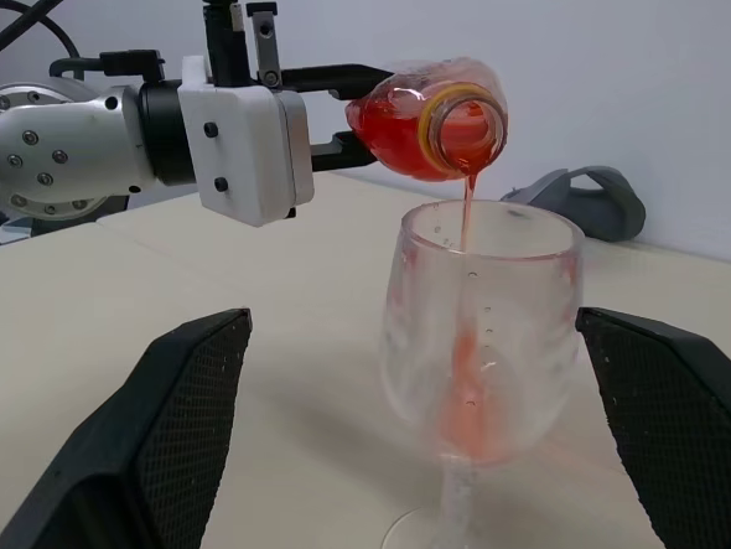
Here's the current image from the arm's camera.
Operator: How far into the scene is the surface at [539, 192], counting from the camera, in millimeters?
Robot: 584 millimeters.
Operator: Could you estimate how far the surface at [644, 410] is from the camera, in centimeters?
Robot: 8.1 centimeters.
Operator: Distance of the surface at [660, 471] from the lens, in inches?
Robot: 3.0 inches.
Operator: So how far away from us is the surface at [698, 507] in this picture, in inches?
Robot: 2.7 inches.
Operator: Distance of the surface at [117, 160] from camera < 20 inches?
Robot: Yes.
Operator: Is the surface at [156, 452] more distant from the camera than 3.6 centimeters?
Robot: Yes.
